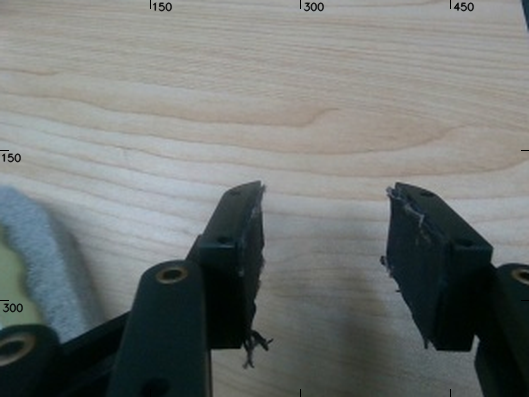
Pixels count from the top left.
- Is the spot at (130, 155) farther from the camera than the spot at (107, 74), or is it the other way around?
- The spot at (107, 74) is further.
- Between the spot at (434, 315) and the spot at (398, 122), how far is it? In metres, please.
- About 0.101 meters apart.
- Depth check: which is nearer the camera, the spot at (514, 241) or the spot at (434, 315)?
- The spot at (434, 315) sits closer.
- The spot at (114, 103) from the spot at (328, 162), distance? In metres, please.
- roughly 0.101 meters
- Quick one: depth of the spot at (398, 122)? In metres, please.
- 0.154 meters.
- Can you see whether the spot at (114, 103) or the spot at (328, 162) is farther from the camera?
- The spot at (114, 103), I'd say.
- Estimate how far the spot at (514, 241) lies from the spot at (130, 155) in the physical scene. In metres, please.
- That's roughly 0.147 meters.
